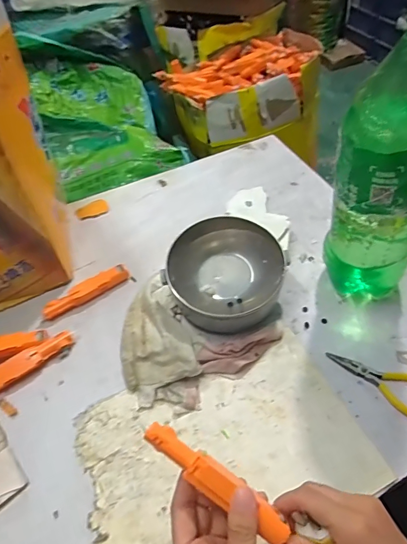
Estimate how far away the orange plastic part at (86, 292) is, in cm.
54.3
